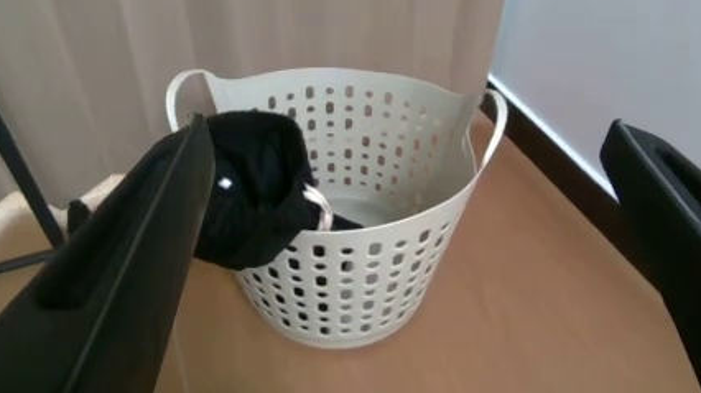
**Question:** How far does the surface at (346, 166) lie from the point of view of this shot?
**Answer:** 103.2 cm.

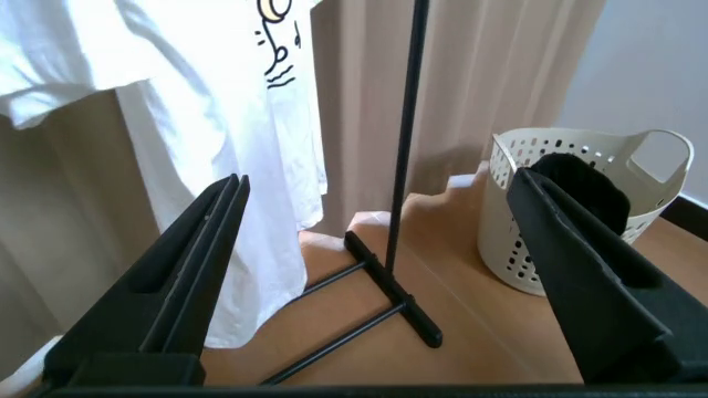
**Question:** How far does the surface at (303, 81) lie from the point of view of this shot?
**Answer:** 53.5 cm.

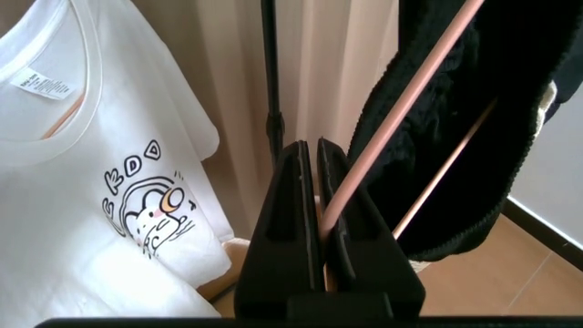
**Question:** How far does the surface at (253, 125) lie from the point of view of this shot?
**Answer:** 89.8 cm.

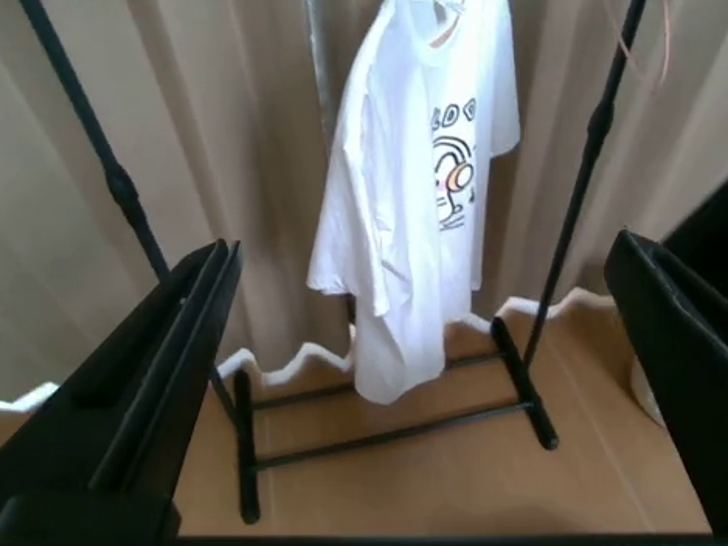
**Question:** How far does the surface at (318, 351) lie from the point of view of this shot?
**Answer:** 146.3 cm.

